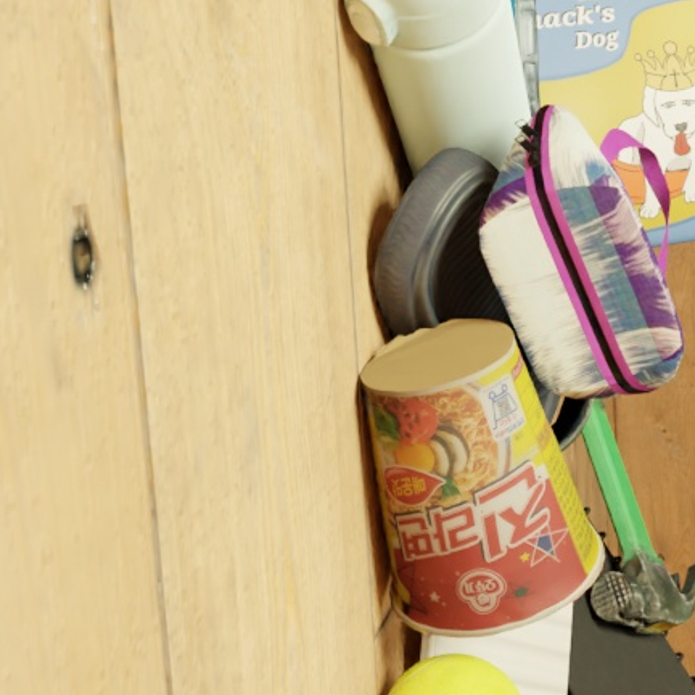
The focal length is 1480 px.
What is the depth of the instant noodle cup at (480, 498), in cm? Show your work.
Edge pixels: (420, 330), (518, 626)
Actual size ≈ 13.6 cm
Size in pixels = √((518 − 420)² + (626 − 330)²) = 312 px
Depth = focal length × actual size ÷ size in pixels = 1480 × 13.6 ÷ 312 = 64.5 cm
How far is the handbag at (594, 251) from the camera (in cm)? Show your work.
Edge pixels: (538, 110), (667, 383)
Actual size ≈ 14.2 cm
Size in pixels = √((667 − 538)² + (383 − 110)²) = 302 px
Depth = focal length × actual size ÷ size in pixels = 1480 × 14.2 ÷ 302 = 69.6 cm
